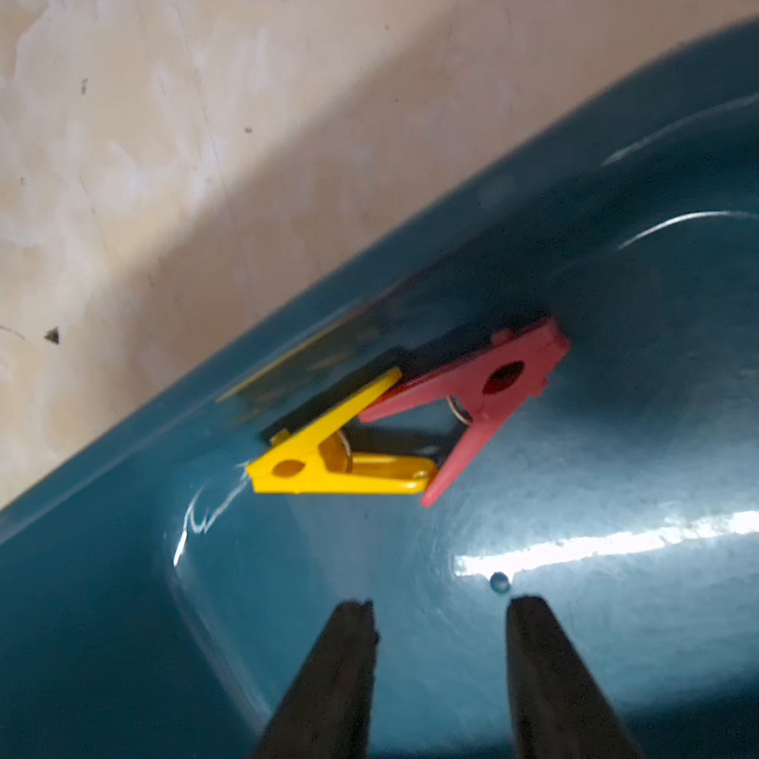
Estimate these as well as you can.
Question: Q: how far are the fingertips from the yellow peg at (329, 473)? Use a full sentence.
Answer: Right now, the yellow peg at (329, 473) is 5.6 cm from the gripper tips.

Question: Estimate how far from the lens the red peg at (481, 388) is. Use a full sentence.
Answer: In camera coordinates, the red peg at (481, 388) has a depth of 12.4 cm.

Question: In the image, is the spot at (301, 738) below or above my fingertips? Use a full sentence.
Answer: The spot at (301, 738) appears below the fingertips in the image.

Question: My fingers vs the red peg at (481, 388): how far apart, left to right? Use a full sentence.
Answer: The lateral move that lines the hand up with the red peg at (481, 388) is 1.1 cm right.

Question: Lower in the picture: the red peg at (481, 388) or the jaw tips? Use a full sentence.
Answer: In the picture, the jaw tips appear lower than the red peg at (481, 388).

